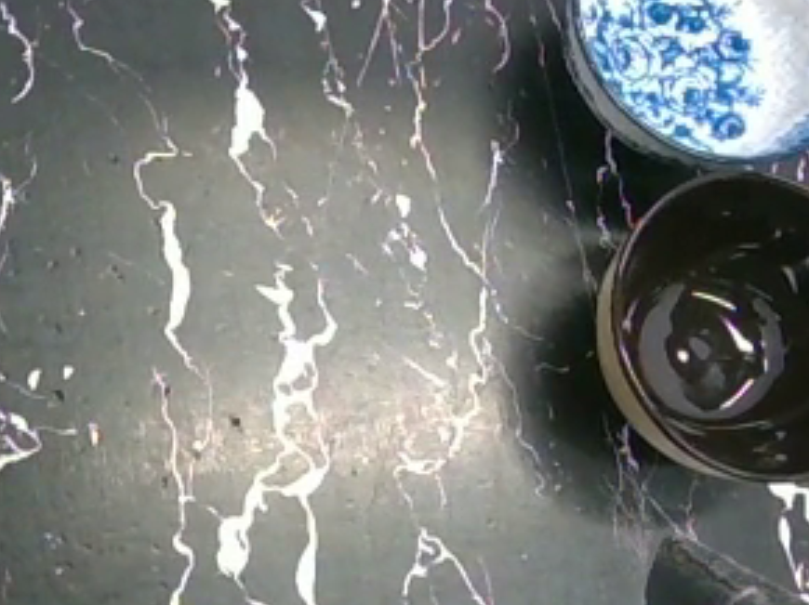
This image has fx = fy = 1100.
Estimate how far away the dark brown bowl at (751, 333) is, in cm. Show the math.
Actual size ≈ 10.7 cm
Edges: (751, 174), (751, 478)
Size in the image = 478 − 174 = 304 px
Distance = focal length × actual size ÷ size in the image = 1100 × 10.7 ÷ 304 = 38.7 cm
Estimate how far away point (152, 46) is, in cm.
41.7
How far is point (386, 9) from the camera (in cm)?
43.8
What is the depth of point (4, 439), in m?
0.381
